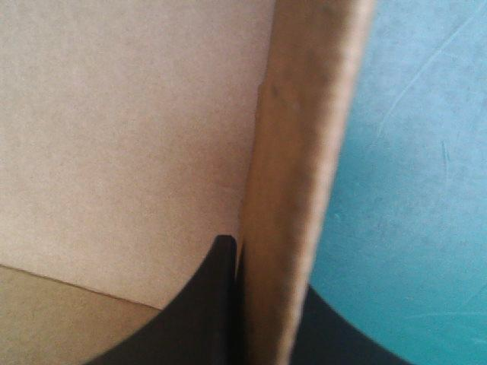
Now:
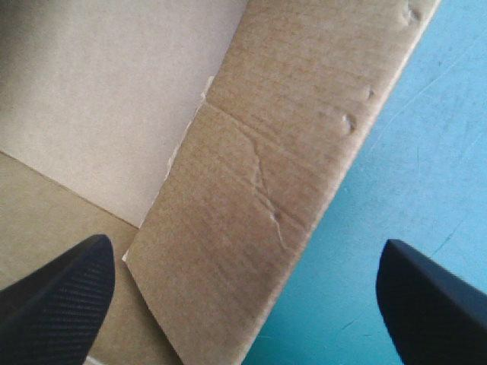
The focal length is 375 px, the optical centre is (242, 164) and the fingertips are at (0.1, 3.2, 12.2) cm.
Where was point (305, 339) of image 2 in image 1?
out of view
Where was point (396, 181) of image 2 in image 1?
[412, 195]
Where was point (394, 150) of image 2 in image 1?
[405, 150]
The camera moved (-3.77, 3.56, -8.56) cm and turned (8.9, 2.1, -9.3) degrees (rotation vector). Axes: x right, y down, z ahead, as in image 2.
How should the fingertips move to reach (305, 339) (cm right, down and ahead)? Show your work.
In image 1: out of view, so can't triangulate
Estimated depth ~ 25.1 cm
Right of the camera = (x - centre x) * depth / focal length = (305 - 242) * 25.1 / 375 = 4.2 cm
Down from the camera = (y - centre y) * depth / focal length = (339 - 164) * 25.1 / 375 = 11.7 cm
From the fingertips = (right, down, depth) - fingertips = (4.2, 11.7, 25.1) - (0.1, 3.2, 12.2) = (4.1, 8.5, 12.9) cm
If I closed now, would that point be between the fingertips? no
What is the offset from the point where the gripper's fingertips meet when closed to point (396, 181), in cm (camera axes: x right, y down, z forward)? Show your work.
In image 1: (412, 195)
Lens distortion: small
With the camera's turn undone = (412, 195) rotated by (-8.9, -2.1, 9.3) degrees = (389, 280)
Shift in y = 280 - 181 = 99 px
Pixels from centre = 280 - 164 = 116 px
Depth = (focal length * move down - pixels from centre * move ahead) / shift = (375 * 3.56 - 116 * (-8.56)) / 99 = (1335 - (-992.96)) / 99 = 2327.96 / 99 = 23.5 cm
Right of the camera ~ 9.5 cm
Down from the camera ~ 1.0 cm
From the fingertips = (right, down, depth) - fingertips = (9.5, 1.0, 23.5) - (0.1, 3.2, 12.2) = (9.4, -2.2, 11.3) cm
If I closed now, would that point be between the fingertips? no
